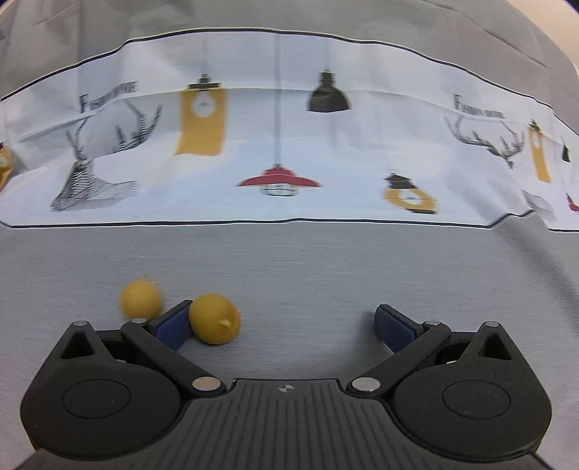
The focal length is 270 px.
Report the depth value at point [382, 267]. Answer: around 18 cm
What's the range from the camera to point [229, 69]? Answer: around 29 cm
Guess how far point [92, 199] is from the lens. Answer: around 24 cm
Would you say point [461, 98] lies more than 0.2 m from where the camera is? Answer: yes
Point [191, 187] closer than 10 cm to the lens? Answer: no
